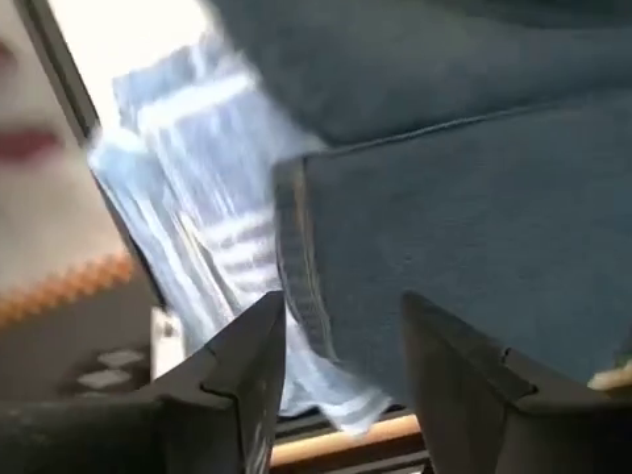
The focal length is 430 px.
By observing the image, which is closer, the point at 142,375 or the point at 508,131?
the point at 508,131

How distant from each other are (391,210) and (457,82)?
0.069m

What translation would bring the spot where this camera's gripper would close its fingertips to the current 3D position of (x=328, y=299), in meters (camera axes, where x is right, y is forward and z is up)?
(0.000, 0.111, -0.013)

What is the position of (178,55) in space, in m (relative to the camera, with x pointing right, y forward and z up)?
(-0.080, 0.244, 0.105)

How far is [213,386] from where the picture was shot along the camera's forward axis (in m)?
0.060

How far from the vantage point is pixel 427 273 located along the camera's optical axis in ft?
0.712

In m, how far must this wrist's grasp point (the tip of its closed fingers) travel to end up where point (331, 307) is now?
0.113

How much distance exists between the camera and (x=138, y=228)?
11.05 inches

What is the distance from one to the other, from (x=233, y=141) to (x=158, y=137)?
1.92 inches

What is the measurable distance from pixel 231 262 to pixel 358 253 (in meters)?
0.081

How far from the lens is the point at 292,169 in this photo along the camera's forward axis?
216mm

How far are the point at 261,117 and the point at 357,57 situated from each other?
0.057 metres

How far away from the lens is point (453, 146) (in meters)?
0.209

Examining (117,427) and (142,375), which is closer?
(117,427)

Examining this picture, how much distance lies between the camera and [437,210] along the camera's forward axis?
8.38 inches

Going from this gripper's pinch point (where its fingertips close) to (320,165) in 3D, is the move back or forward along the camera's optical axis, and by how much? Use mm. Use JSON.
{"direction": "forward", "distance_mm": 101}

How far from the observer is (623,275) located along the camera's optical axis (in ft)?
0.707

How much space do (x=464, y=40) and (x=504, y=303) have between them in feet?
0.430

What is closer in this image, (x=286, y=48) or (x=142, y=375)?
(x=286, y=48)

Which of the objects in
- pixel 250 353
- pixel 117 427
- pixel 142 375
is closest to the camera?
pixel 117 427

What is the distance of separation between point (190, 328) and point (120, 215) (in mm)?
90

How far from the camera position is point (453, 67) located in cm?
20.8

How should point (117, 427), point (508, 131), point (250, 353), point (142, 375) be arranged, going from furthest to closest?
1. point (142, 375)
2. point (508, 131)
3. point (250, 353)
4. point (117, 427)

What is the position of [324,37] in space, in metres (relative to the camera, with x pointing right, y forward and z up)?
(0.004, 0.214, 0.100)

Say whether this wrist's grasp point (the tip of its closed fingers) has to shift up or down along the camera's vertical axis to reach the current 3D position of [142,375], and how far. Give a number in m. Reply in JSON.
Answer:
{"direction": "down", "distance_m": 0.097}

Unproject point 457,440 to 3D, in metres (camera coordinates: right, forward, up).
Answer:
(0.024, 0.073, -0.034)

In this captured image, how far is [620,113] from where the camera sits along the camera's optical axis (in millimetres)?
204
